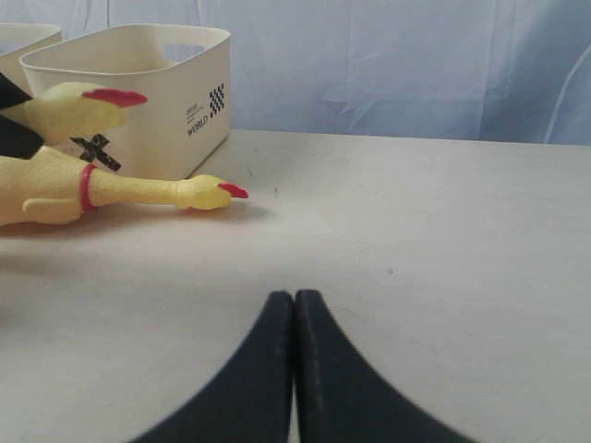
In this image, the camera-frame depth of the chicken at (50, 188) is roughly 45.0 cm.
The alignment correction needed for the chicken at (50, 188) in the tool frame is 23.4 cm to the left and 7.3 cm down.
